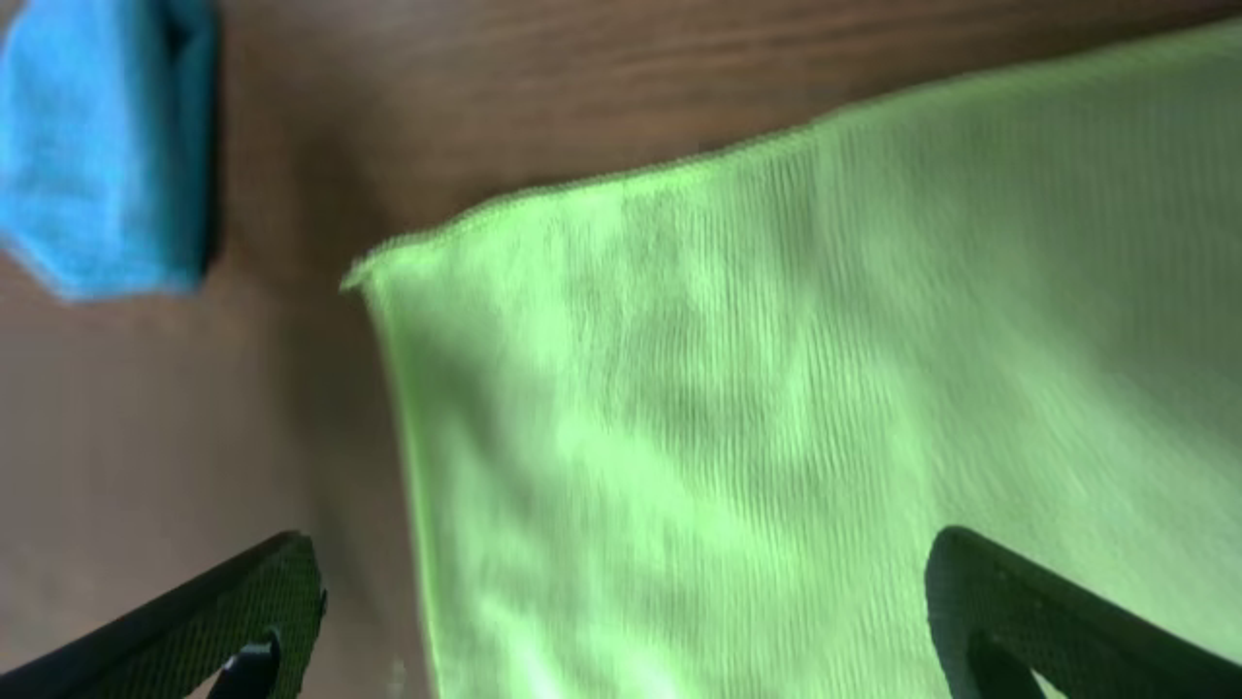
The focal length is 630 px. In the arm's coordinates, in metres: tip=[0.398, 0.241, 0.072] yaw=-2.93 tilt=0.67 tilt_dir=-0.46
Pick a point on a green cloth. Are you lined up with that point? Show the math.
Green cloth: pixel (779, 352)
Where the gripper would land if lowered vertically: (783, 470)
Error right in the image ≈ -0.002 m
Error up in the image ≈ 0.031 m
Image right, in the arm's axes = (cos(yaw), sin(yaw)) = (cos(-2.93), sin(-2.93)) = (-0.978, -0.210)
Image up, in the arm's axes = (-sin(yaw), cos(yaw)) = (0.210, -0.978)
Move = error right × image right + error up × image up = -0.002 × (-0.978, -0.210) + 0.031 × (0.210, -0.978) = (0.008, -0.030) m
New position = tip + move = (0.398, 0.241) + (0.008, -0.030) = (0.406, 0.211) m
Length of the move = √(0.008² + (-0.030)²) = 0.031 m
Lined up (within 0.02 m)? 0.031 ≥ 0.02, so no
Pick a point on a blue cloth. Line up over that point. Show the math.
Blue cloth: pixel (105, 59)
Where the gripper would land if lowered vertically: (783, 470)
Error right in the image ≈ -0.298 m
Error up in the image ≈ 0.159 m
Image right, in the arm's axes = (cos(yaw), sin(yaw)) = (cos(-2.93), sin(-2.93)) = (-0.978, -0.210)
Image up, in the arm's axes = (-sin(yaw), cos(yaw)) = (0.210, -0.978)
Move = error right × image right + error up × image up = -0.298 × (-0.978, -0.210) + 0.159 × (0.210, -0.978) = (0.325, -0.093) m
New position = tip + move = (0.398, 0.241) + (0.325, -0.093) = (0.723, 0.148) m
Length of the move = √(0.325² + (-0.093)²) = 0.338 m
Lined up before the move (within 0.02 m)? 0.338 ≥ 0.02, so no
